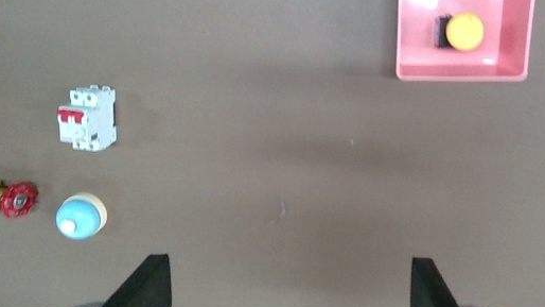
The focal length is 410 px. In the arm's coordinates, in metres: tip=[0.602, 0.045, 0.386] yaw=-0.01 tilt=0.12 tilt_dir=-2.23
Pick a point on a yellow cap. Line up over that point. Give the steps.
Yellow cap: at (463, 29)
Going straight down, the gripper lands at: (331, 102)
Gap right in the image ≈ 0.144 m
Gap up in the image ≈ 0.092 m
Image right, in the arm's axes = (cos(yaw), sin(yaw)) = (cos(-0.01), sin(-0.01)) = (1.000, -0.010)
Image up, in the arm's axes = (-sin(yaw), cos(yaw)) = (0.010, 1.000)
Move = gap right × image right + gap up × image up = 0.144 × (1.000, -0.010) + 0.092 × (0.010, 1.000) = (0.145, 0.091) m
New position = tip + move = (0.602, 0.045) + (0.145, 0.091) = (0.747, 0.136) m
Length of the move = √(0.145² + 0.091²) = 0.171 m
Lined up to begin with (within 0.02 m)? 0.171 ≥ 0.02, so no
